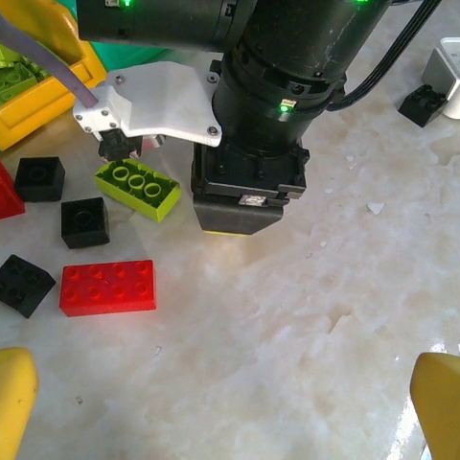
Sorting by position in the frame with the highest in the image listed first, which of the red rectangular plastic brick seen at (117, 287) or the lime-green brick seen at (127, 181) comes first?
the lime-green brick
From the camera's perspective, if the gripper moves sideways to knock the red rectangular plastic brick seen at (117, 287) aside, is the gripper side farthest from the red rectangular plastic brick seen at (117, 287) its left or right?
right
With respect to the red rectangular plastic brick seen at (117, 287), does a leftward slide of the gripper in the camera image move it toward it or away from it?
toward it
